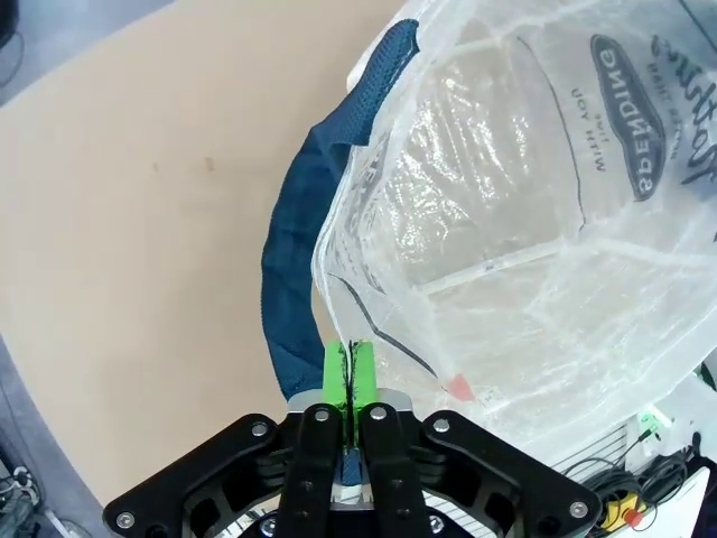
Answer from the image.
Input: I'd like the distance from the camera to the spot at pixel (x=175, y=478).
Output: 8.2 cm.
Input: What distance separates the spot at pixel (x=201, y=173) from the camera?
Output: 38.0 cm.
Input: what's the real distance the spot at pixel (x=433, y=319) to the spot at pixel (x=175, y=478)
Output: 35.3 cm.
